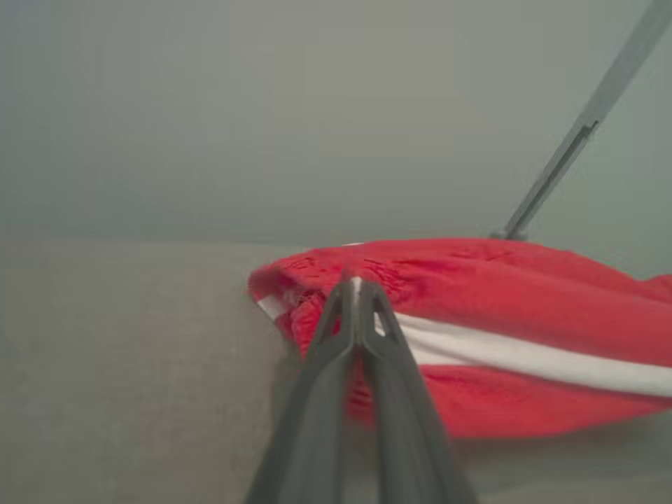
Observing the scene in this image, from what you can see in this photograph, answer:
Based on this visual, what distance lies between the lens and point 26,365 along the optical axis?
235mm

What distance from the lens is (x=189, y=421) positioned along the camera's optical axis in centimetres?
22.3

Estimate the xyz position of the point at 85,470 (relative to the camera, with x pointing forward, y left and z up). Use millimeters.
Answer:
(189, 139, -122)

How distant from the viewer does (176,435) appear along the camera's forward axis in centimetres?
21.5

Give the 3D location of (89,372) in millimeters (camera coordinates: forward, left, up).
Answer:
(239, 168, -82)

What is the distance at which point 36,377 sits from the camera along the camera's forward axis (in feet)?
0.753

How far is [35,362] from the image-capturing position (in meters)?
0.238

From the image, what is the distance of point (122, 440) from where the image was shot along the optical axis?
20.7 cm

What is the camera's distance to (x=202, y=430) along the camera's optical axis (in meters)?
0.220

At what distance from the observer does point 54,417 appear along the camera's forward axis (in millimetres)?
211
